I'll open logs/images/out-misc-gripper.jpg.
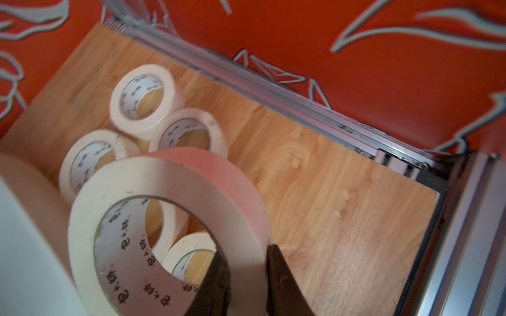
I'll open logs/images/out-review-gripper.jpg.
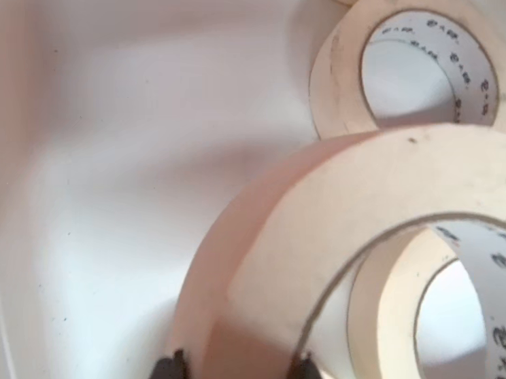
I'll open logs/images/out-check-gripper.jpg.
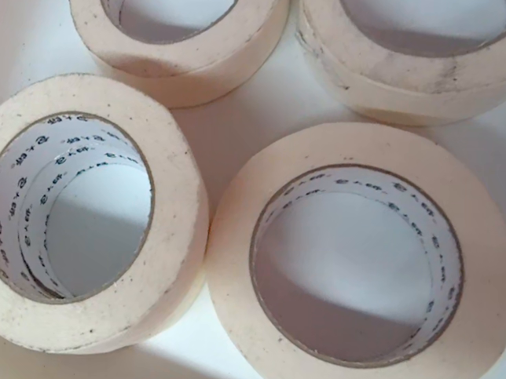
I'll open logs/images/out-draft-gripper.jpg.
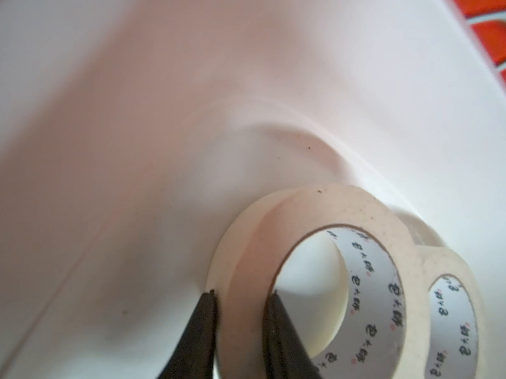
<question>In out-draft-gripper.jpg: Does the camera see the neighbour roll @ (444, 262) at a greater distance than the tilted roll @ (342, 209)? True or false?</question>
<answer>true</answer>
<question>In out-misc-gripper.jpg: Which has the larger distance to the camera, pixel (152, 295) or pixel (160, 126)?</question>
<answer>Pixel (160, 126) sits farther back.</answer>
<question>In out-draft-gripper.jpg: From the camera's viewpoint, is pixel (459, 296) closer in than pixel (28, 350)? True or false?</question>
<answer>false</answer>
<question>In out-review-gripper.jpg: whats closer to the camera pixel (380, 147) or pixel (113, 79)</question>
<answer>Pixel (380, 147), by the look of it.</answer>
